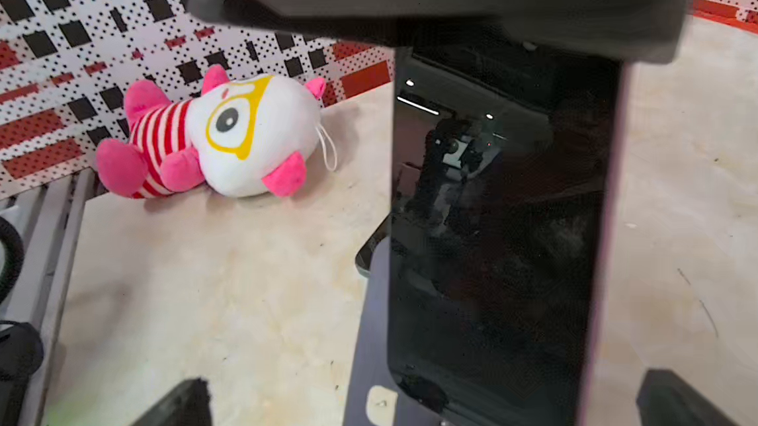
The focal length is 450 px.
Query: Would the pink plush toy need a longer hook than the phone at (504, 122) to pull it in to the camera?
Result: Yes.
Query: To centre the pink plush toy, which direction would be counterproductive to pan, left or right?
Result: Right.
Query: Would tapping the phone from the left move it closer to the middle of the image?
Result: No.
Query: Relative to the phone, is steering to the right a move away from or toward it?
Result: Toward.
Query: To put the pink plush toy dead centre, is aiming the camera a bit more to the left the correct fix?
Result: Yes.
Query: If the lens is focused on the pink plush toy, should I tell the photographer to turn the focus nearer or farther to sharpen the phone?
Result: Nearer.
